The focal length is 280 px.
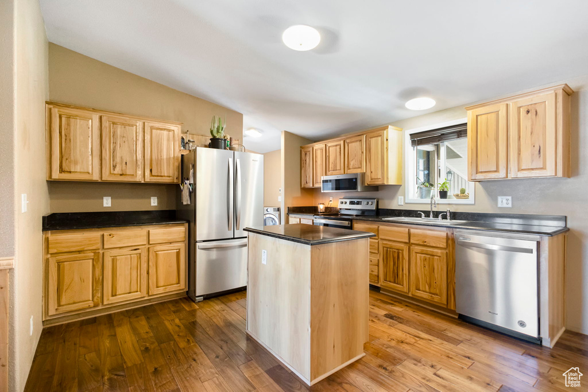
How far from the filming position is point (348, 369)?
6.33ft

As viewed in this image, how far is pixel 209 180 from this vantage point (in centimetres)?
331

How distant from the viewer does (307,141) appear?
5.39 metres

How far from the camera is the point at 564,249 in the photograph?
8.18 ft

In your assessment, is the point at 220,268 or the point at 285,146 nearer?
the point at 220,268

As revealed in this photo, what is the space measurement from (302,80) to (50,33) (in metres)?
2.61

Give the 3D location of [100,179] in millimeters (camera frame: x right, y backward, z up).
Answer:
(-2131, -3064, 184)

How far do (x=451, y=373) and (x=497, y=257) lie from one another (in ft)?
3.58

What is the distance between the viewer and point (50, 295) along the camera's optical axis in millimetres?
2572

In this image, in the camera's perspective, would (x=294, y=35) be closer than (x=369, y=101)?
Yes

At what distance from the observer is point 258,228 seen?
7.75ft

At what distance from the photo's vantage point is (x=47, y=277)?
257cm

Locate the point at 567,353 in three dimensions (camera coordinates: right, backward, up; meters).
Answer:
(2.08, -2.11, -1.20)

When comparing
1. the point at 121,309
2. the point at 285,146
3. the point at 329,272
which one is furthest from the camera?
the point at 285,146

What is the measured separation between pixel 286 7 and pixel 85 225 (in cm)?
289

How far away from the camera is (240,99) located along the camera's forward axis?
3889mm

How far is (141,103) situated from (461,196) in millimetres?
4124

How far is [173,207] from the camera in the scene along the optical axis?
382 cm

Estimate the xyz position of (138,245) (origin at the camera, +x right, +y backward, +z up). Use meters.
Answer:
(-1.69, -3.03, -0.54)

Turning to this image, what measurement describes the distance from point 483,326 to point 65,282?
12.9ft

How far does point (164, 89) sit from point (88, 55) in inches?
33.3

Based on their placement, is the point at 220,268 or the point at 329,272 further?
the point at 220,268

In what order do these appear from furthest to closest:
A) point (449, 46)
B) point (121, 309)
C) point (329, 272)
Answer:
point (121, 309)
point (449, 46)
point (329, 272)
